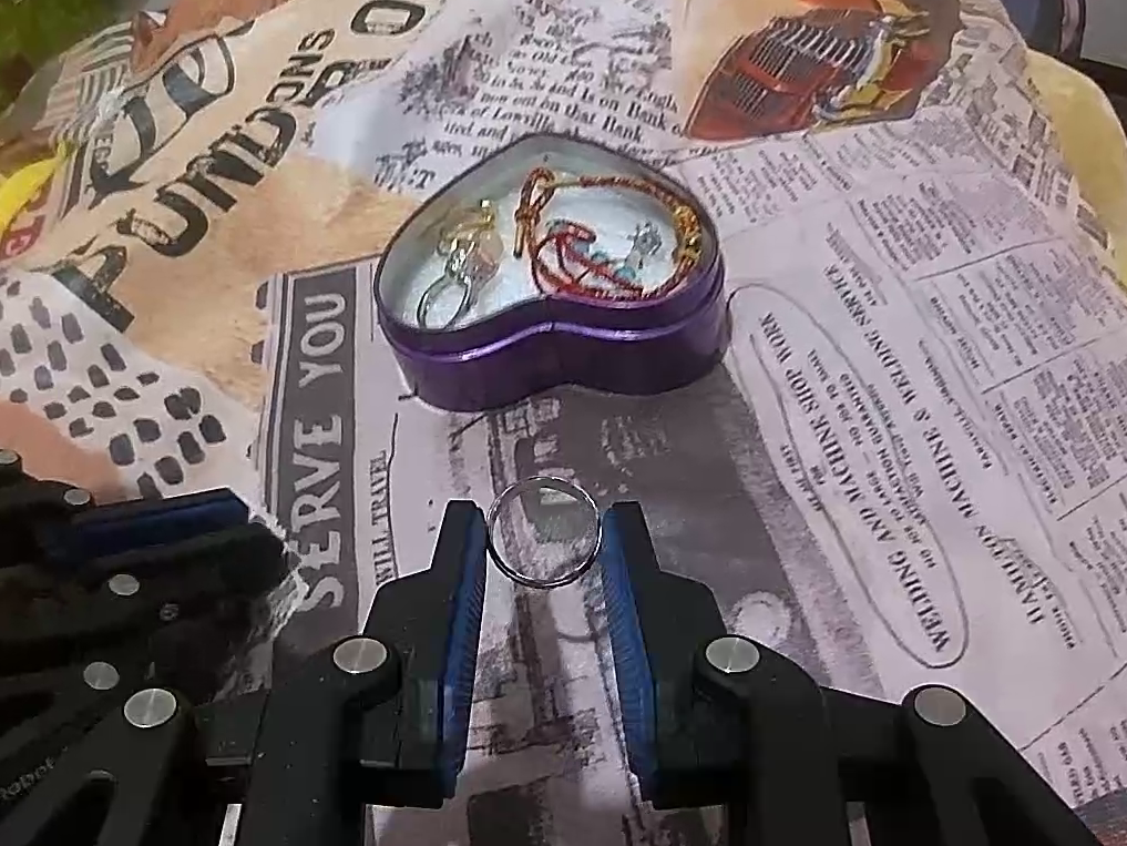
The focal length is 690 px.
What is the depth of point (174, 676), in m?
0.114
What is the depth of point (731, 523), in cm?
15.7
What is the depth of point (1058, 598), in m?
0.123
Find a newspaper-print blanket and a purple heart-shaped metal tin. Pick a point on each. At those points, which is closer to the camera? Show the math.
Newspaper-print blanket: pixel (944, 457), depth ~ 15.9 cm
Purple heart-shaped metal tin: pixel (539, 342), depth ~ 18.5 cm
Depths: 15.9 < 18.5
Answer: newspaper-print blanket
